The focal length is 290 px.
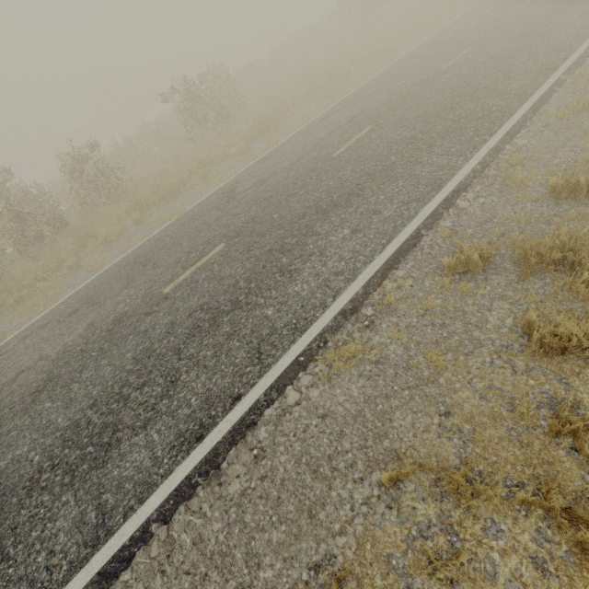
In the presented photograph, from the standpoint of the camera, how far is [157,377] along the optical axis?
486 cm

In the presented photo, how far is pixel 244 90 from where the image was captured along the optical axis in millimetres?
21797

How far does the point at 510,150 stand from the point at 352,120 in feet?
17.4

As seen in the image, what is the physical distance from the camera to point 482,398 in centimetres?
327

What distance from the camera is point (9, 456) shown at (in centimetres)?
476

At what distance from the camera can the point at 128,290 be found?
7.17 meters

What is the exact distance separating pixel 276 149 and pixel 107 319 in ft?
26.3

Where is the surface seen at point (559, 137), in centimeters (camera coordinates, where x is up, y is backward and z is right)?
(314, -590, 530)

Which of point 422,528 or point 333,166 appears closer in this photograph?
point 422,528

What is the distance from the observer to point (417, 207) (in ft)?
18.6

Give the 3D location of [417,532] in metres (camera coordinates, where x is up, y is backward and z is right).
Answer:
(-2.19, -2.71, 1.13)

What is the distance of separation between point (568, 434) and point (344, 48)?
24902 mm

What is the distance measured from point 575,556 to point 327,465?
2.10 m

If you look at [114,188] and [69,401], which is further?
[114,188]

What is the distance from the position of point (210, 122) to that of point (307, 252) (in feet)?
50.9

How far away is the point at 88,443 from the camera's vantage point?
4.43 meters

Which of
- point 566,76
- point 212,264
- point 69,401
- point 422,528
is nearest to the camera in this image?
point 422,528

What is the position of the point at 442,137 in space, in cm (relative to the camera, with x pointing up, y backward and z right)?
(376, -706, 354)

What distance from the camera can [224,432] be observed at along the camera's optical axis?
389cm

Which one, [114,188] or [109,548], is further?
[114,188]

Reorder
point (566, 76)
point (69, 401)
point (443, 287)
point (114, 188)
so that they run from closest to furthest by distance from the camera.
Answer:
point (443, 287), point (69, 401), point (566, 76), point (114, 188)

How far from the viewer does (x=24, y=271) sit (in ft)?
33.9

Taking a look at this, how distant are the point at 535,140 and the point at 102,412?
965 cm
